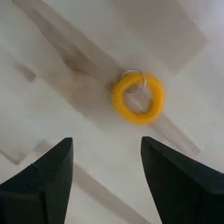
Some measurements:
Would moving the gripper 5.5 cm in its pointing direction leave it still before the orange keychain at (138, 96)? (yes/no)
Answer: Yes.
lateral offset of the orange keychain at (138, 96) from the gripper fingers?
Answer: Right 3.5 cm.
